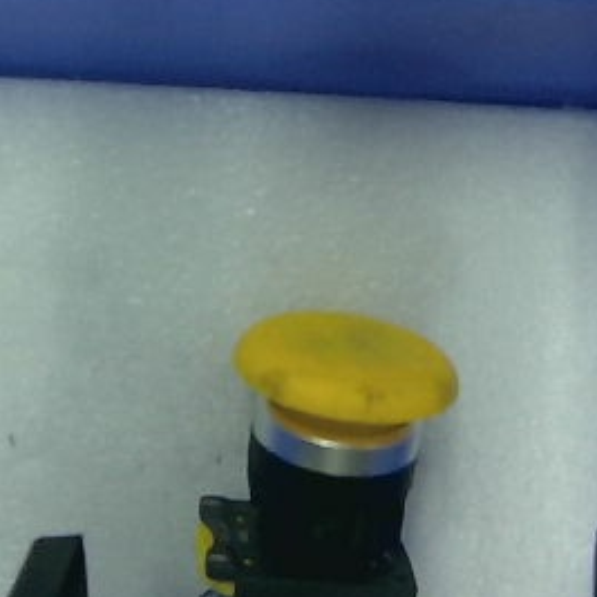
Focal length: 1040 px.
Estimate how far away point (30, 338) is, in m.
0.198
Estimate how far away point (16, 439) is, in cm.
20.0
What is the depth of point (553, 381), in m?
0.203
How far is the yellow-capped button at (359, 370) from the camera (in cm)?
17.2
